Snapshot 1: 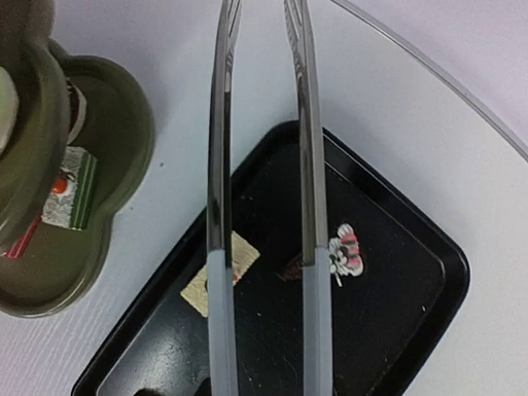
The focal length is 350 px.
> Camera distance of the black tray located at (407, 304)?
30.9 cm
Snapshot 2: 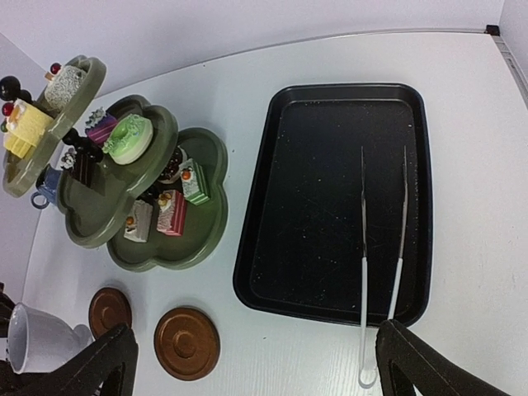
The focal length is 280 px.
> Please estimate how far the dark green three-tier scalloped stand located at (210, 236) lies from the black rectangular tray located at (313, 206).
15.1 cm
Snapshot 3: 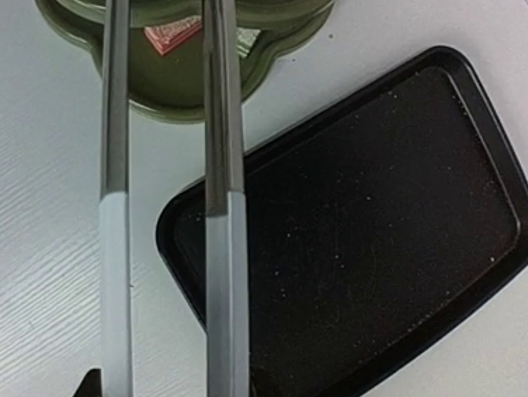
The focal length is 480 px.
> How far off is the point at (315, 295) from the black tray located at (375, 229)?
8.2 cm
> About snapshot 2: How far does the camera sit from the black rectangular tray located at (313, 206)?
37.9 cm
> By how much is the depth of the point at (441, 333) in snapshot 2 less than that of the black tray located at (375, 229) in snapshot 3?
18.3 cm
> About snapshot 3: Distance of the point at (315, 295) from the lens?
43.1 cm
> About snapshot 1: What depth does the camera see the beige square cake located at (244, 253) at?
26.4 cm
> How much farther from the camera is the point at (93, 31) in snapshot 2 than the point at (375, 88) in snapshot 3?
9.7 cm
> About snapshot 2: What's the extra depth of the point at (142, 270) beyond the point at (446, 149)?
9.8 cm
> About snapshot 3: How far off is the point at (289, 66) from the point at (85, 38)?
18.5 cm
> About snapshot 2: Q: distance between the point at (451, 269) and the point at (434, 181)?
12.0 cm
